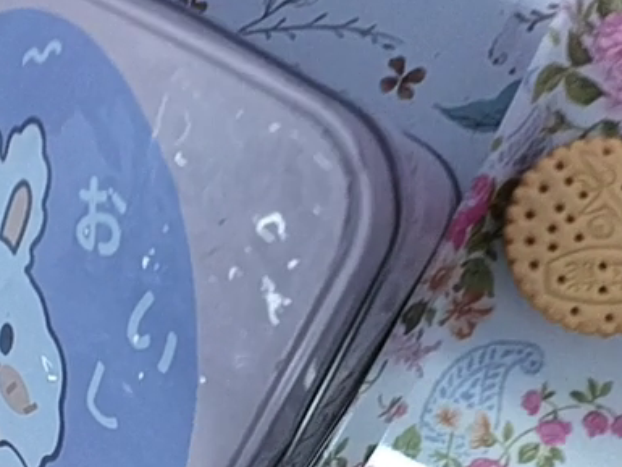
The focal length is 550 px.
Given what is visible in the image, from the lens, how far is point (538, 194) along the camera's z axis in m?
0.122

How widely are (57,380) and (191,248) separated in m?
0.057

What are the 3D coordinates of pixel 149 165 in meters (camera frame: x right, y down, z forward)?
(-0.031, -0.013, 0.104)

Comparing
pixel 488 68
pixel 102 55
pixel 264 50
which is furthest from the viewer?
pixel 264 50

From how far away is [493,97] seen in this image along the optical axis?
0.139 m

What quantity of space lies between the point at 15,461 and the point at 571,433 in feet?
0.507

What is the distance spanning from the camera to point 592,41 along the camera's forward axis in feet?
0.406

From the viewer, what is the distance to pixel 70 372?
0.119 meters

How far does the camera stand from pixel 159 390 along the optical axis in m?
0.105

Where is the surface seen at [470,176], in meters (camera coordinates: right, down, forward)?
(0.042, -0.015, 0.142)

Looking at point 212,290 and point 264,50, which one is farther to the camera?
point 264,50

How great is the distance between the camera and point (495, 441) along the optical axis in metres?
0.136

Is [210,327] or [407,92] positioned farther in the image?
[407,92]

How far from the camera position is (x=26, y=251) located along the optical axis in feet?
0.415

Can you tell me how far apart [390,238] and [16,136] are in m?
0.101

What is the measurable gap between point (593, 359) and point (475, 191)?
53 mm

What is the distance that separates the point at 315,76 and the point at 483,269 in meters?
0.074

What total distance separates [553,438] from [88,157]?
0.441ft

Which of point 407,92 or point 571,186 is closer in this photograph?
point 571,186

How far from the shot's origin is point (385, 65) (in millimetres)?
151

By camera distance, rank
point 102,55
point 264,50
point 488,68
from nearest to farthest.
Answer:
point 102,55 < point 488,68 < point 264,50

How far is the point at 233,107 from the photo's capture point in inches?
3.66

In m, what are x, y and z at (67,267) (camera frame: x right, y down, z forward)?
(-0.056, 0.007, 0.118)
